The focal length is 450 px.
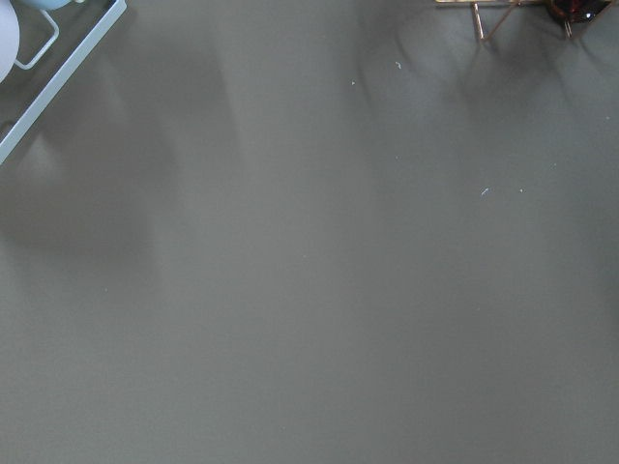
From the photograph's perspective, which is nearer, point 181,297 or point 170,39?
point 181,297

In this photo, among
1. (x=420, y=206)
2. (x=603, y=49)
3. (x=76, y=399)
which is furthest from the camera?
(x=603, y=49)

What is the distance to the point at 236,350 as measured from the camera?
347 mm

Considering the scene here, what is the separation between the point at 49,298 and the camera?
1.123ft

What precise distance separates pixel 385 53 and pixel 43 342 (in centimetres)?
36.9

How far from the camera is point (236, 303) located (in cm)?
35.4

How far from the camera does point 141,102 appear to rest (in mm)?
378

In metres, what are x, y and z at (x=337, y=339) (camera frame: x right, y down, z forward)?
(0.021, 0.083, 0.355)

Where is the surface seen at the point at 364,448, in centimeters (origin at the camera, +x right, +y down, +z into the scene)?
(4.1, 16.2, 34.1)

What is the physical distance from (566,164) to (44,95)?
44.8 centimetres

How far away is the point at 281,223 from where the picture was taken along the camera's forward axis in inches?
14.51

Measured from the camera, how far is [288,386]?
34.5cm

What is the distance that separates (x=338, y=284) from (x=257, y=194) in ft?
0.324

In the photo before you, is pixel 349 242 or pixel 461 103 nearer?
pixel 349 242

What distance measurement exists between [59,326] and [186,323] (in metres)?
0.094

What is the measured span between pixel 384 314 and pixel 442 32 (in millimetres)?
264

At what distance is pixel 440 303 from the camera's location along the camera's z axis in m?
0.368

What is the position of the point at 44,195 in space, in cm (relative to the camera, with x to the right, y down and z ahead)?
(-21.0, -3.1, 35.6)

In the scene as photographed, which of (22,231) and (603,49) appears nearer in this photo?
(22,231)

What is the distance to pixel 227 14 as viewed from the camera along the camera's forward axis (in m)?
0.399

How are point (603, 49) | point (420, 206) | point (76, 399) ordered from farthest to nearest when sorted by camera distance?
point (603, 49), point (420, 206), point (76, 399)

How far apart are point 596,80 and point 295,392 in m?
0.393

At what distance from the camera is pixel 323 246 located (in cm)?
36.8
